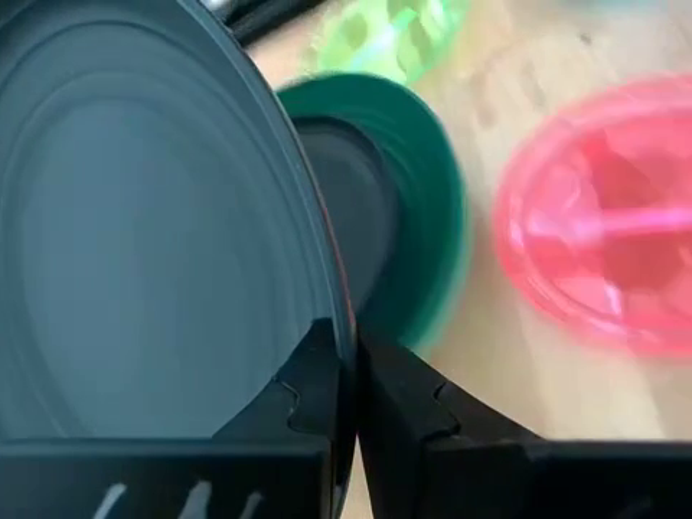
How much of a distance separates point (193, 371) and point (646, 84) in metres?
0.31

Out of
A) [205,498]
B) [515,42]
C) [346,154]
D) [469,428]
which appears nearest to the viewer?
[205,498]

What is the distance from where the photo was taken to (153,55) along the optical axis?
0.377ft

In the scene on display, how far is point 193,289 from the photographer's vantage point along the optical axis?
0.13 m

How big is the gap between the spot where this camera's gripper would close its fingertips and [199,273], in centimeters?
4.7

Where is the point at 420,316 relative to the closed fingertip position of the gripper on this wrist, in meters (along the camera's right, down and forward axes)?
(0.038, 0.011, 0.146)

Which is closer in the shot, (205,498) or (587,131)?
(205,498)

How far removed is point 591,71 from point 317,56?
243mm

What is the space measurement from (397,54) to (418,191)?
18.5 cm

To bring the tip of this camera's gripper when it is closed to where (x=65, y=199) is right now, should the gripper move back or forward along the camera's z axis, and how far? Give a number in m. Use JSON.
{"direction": "forward", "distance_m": 0.031}

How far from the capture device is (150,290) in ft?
0.43

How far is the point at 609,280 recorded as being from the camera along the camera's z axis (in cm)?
26.4

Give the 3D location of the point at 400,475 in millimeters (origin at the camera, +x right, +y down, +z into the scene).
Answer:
(8, 33, 72)

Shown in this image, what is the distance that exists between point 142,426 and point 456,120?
30.3cm

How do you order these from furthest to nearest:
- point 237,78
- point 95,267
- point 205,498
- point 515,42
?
1. point 515,42
2. point 95,267
3. point 237,78
4. point 205,498

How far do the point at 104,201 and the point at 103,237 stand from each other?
1.1cm

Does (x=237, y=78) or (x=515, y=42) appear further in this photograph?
(x=515, y=42)

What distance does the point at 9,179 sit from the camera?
0.495ft

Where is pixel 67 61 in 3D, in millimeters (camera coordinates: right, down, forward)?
(-81, -57, 128)

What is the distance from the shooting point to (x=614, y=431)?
9.39 inches

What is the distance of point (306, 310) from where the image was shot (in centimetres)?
11.3

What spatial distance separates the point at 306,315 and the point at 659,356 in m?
0.21

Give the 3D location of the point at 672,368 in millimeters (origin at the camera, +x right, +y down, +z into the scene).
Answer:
(158, 53, 238)

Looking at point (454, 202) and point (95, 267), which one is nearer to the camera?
point (95, 267)

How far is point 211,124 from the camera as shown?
0.11 meters

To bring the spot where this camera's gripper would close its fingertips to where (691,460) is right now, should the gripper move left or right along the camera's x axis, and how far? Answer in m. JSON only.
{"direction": "right", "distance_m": 0.025}

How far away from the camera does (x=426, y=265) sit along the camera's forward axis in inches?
10.42
